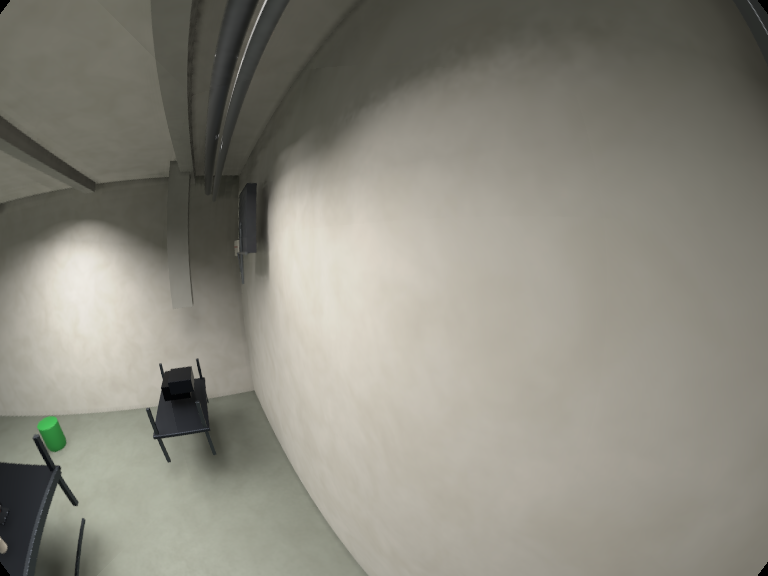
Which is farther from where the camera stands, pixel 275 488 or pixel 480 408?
pixel 275 488

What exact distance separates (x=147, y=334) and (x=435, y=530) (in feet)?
14.961

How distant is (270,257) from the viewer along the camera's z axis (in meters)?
2.108

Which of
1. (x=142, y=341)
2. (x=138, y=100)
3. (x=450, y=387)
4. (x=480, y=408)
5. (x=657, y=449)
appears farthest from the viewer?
(x=142, y=341)

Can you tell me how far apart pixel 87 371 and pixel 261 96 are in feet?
15.636

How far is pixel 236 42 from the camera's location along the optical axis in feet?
2.231

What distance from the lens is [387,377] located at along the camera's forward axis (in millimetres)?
900

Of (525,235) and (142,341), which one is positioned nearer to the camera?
(525,235)

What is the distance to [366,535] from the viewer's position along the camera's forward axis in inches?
49.89

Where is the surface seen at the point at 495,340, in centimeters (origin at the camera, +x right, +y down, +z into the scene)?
(23.2, 10.9, 55.4)

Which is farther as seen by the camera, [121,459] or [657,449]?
[121,459]

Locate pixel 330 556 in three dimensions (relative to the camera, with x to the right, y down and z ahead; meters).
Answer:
(-0.444, 2.229, 1.582)

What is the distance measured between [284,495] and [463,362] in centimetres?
280.4

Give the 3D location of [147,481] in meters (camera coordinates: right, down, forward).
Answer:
(-2.675, 2.189, 1.871)

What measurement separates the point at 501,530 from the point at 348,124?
56.20 inches

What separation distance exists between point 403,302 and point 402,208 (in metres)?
0.262

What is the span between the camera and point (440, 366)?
69.5 centimetres

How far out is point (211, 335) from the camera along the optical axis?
153.41 inches

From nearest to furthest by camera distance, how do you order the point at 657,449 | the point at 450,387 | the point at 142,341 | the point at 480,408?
the point at 657,449
the point at 480,408
the point at 450,387
the point at 142,341

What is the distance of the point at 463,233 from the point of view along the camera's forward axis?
600mm

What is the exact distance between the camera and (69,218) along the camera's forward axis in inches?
88.04

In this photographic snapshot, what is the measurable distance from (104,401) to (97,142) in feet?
12.958

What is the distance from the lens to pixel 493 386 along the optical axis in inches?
22.15
